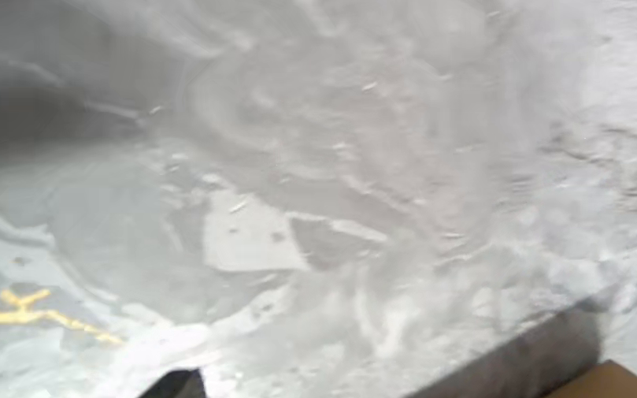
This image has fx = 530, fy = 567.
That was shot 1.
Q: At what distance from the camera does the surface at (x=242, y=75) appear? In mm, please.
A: 136
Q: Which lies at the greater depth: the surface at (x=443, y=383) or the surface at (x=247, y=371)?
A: surface at (x=443, y=383)
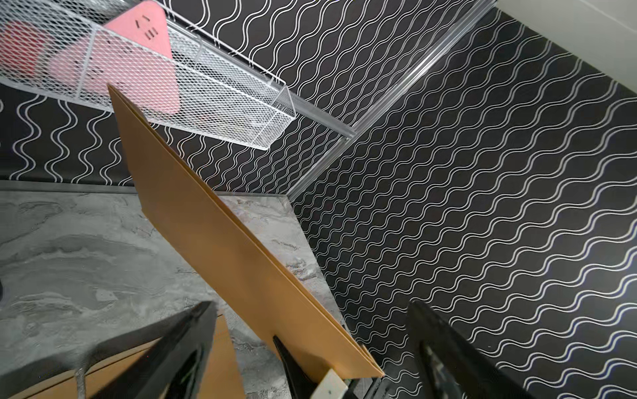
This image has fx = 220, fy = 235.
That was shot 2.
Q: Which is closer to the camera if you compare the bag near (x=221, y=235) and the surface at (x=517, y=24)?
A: bag near (x=221, y=235)
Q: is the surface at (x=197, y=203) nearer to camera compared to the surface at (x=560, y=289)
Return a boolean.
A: true
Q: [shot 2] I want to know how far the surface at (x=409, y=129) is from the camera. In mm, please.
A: 792
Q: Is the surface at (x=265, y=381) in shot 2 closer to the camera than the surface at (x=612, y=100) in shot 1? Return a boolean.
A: false
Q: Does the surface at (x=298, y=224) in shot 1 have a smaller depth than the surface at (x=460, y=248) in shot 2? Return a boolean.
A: true
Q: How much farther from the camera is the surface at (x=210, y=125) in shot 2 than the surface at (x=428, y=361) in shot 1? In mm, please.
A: 188
